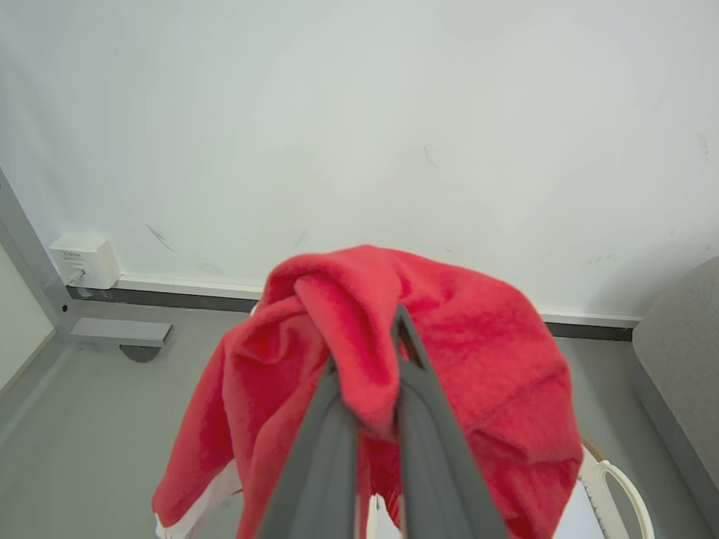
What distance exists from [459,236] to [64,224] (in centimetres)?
74.2

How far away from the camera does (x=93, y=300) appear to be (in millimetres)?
784

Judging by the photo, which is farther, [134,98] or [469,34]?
[134,98]

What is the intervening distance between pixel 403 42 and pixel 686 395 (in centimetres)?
65.6

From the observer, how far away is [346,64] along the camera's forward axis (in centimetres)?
51.7

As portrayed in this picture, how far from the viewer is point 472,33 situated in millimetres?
485

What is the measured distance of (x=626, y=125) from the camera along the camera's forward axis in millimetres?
537

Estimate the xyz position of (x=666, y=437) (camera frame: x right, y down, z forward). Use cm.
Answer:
(50.6, 27.7, 55.8)

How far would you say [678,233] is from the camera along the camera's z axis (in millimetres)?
636

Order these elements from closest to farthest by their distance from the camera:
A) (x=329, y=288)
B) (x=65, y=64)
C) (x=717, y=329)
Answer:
1. (x=329, y=288)
2. (x=717, y=329)
3. (x=65, y=64)

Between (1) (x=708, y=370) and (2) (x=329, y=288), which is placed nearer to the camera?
(2) (x=329, y=288)

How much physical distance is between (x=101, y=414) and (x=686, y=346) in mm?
940

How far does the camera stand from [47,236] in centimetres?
71.0

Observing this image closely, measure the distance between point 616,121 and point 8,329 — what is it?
0.959 m

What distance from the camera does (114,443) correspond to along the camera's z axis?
0.557 m

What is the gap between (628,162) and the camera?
56.9 centimetres

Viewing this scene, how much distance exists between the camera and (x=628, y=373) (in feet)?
2.375

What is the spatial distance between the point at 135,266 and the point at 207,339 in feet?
0.686

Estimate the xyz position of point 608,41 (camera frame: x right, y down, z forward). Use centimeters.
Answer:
(33.2, -30.5, 47.7)

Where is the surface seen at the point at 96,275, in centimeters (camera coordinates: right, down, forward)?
(-50.4, 1.3, 70.3)

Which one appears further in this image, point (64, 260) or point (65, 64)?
point (64, 260)

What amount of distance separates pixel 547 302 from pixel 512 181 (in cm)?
29.6

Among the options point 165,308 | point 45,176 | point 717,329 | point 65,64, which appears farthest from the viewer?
point 165,308
